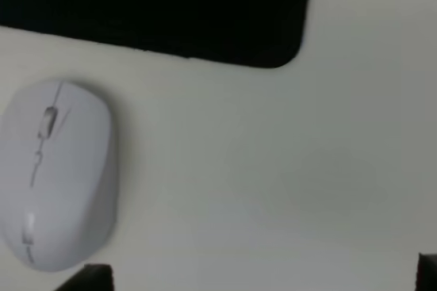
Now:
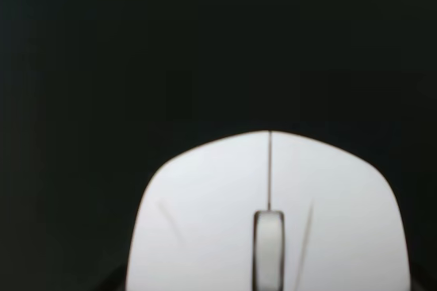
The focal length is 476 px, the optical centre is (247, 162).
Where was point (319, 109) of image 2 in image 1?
out of view
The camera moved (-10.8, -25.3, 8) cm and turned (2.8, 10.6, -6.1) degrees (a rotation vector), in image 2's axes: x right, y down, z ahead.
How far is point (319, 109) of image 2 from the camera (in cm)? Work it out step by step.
Match in image 1: out of view, so can't triangulate
Estimated depth: about 15.7 cm
